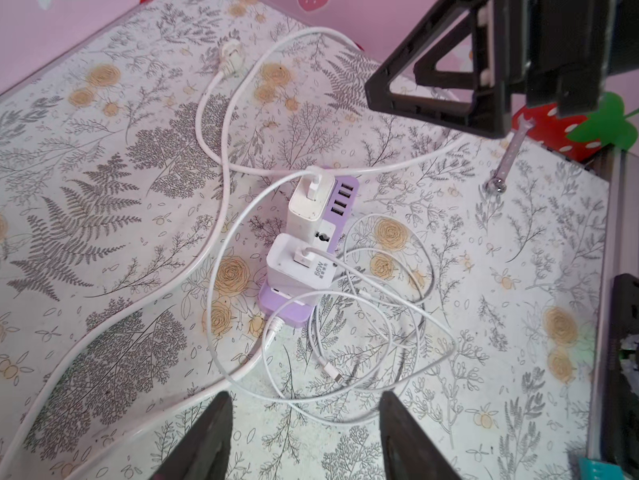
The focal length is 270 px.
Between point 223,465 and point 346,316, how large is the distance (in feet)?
0.635

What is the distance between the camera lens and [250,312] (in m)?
0.253

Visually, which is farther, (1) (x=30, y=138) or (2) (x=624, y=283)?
(2) (x=624, y=283)

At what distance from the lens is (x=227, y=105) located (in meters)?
0.348

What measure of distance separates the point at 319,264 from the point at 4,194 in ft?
1.075

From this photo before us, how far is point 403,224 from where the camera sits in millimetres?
318

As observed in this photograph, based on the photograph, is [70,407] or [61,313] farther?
[61,313]

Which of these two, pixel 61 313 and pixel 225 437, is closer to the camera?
pixel 225 437

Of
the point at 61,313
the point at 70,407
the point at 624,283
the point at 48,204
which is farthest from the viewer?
the point at 624,283

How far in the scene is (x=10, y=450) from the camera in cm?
18.5

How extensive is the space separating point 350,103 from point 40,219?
377 mm

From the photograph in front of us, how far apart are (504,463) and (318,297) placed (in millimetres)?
217

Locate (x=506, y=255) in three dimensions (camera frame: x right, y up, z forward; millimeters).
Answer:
(219, -17, 323)

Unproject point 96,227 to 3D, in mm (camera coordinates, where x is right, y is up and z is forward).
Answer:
(-224, 12, 261)

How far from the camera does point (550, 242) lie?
34.1 centimetres

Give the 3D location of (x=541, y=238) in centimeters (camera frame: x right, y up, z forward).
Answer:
(27.3, 0.1, 34.1)

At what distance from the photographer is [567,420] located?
26.1cm

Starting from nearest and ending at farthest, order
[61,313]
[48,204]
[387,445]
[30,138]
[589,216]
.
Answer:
[387,445] → [61,313] → [48,204] → [30,138] → [589,216]

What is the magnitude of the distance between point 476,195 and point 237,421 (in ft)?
1.171

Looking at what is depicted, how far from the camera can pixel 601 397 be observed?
0.274 meters

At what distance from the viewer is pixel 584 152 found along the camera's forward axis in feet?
1.466

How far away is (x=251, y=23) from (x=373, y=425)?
20.49 inches

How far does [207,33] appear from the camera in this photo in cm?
39.6
